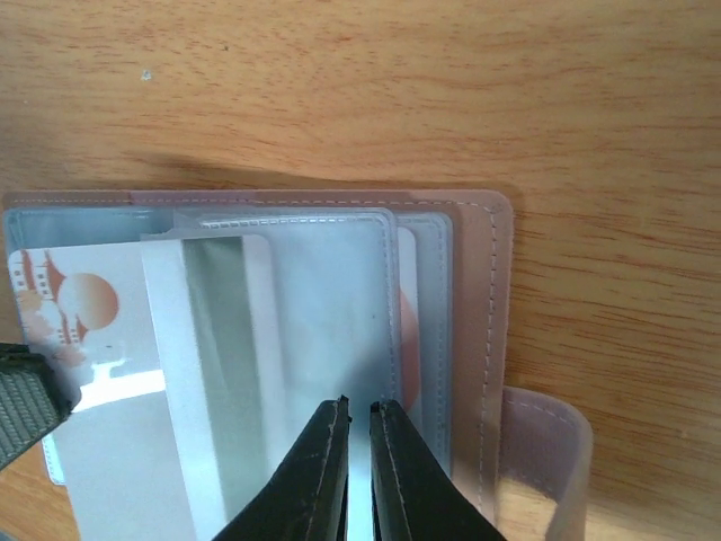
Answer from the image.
How far into the scene is the surface at (491, 485), counting from the camera, in centimeters?

9.8 cm

How far into the scene is the surface at (115, 153), counting from the camera, in centimeters?

12.5 cm

How far into the scene is the surface at (50, 402), counting from the camera, in centimeters?

9.3 cm

How far into the scene is the surface at (140, 441), counting from the camera, in centimeters?

10.2 cm

How far into the scene is the surface at (23, 58), counting from the camera, in centimeters?

13.2 cm

How far into the scene is the surface at (194, 422), counting from the camera, in centimeters?

10.2 cm

What depth does the camera see the surface at (341, 98) at, in centimeters?

9.4 cm

